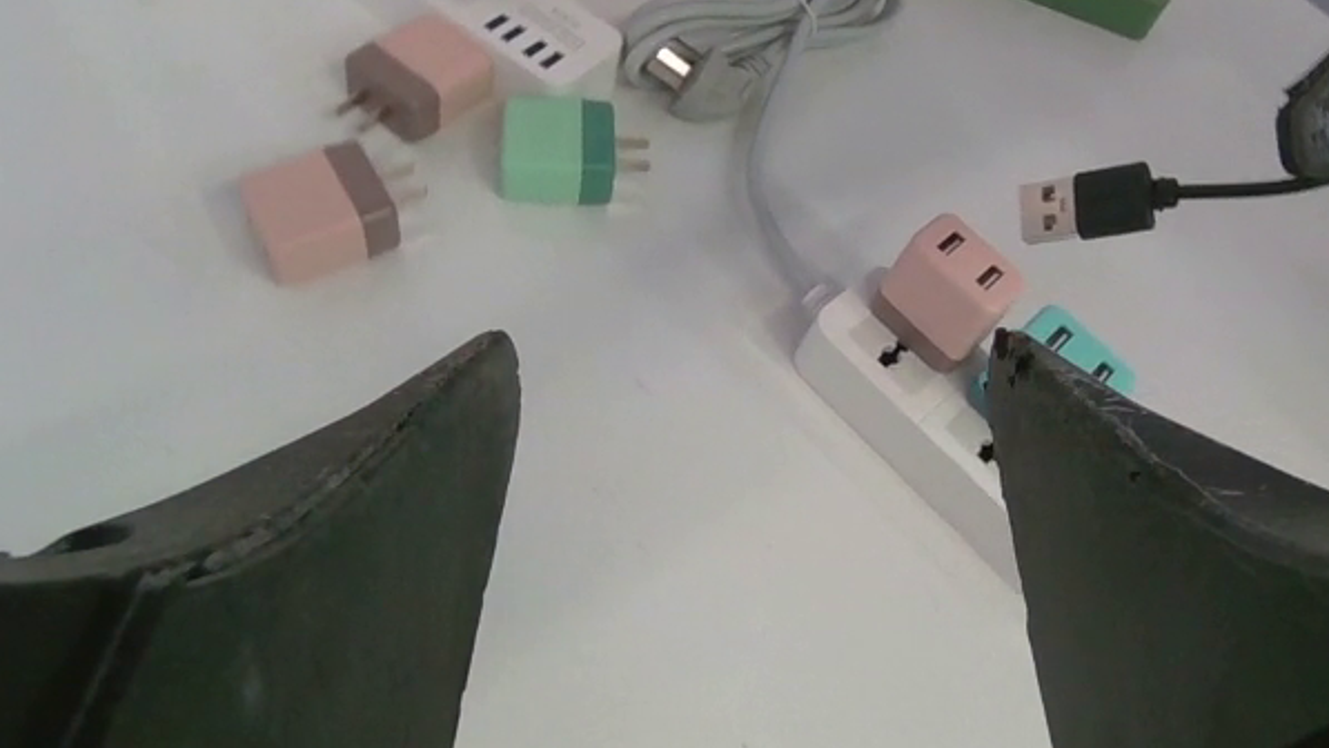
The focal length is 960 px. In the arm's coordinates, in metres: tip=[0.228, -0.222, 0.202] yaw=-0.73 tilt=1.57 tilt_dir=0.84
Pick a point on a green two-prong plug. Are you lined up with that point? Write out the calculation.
Green two-prong plug: at (564, 143)
Going straight down, the gripper lands at: (611, 686)
Error right in the image ≈ -0.041 m
Error up in the image ≈ 0.196 m
Image right, in the arm's axes = (cos(yaw), sin(yaw)) = (cos(-0.73), sin(-0.73)) = (0.745, -0.667)
Image up, in the arm's axes = (-sin(yaw), cos(yaw)) = (0.667, 0.745)
Move = error right × image right + error up × image up = -0.041 × (0.745, -0.667) + 0.196 × (0.667, 0.745) = (0.100, 0.173) m
Target = tip + move = (0.228, -0.222) + (0.100, 0.173) = (0.328, -0.049) m
Distance to move = √(0.100² + 0.173²) = 0.200 m
Lined up (within 0.02 m)? 0.200 ≥ 0.02, so no
